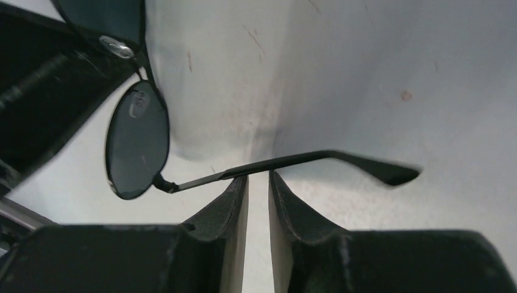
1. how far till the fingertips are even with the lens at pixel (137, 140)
13 mm.
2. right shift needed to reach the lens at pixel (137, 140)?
No.
